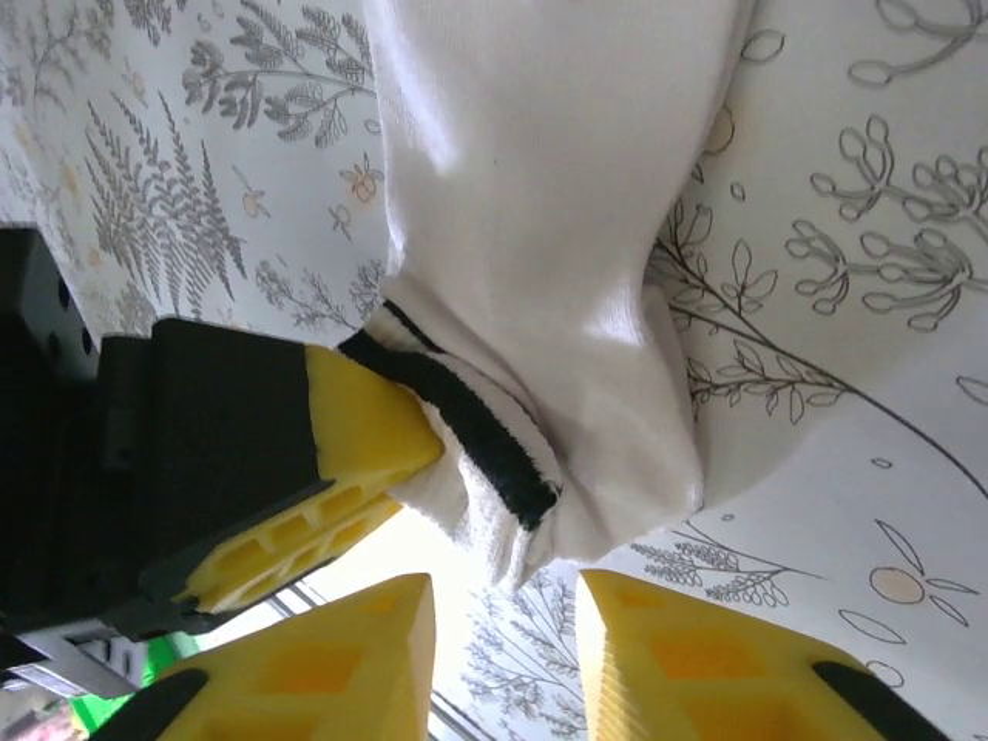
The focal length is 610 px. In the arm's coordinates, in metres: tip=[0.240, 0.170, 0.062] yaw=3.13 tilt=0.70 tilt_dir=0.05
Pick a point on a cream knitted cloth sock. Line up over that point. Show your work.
Cream knitted cloth sock: pixel (547, 122)
Where the gripper would land: (651, 457)
Gap right in the picture ≈ -0.028 m
Gap up in the picture ≈ 0.064 m
Picture right, in the arm's axes = (cos(yaw), sin(yaw)) = (cos(3.13), sin(3.13)) = (-1.000, 0.012)
Picture up, in the arm's axes = (-sin(yaw), cos(yaw)) = (-0.012, -1.000)
Move = gap right × picture right + gap up × picture up = -0.028 × (-1.000, 0.012) + 0.064 × (-0.012, -1.000) = (0.027, -0.064) m
Goal = tip + move = (0.240, 0.170) + (0.027, -0.064) = (0.267, 0.106) m
Distance to move = √(0.027² + (-0.064)²) = 0.069 m
Lined up to begin with (within 0.02 m)? 0.069 ≥ 0.02, so no
